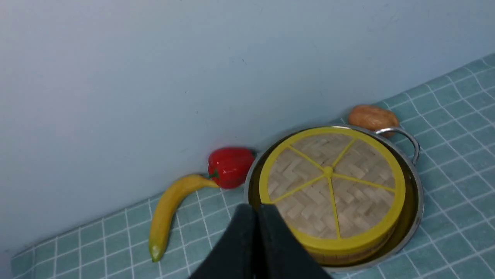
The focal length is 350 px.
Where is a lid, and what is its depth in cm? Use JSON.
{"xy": [332, 183], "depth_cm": 52.7}
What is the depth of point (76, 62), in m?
0.424
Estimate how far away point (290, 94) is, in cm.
61.0
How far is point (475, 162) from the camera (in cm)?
61.2
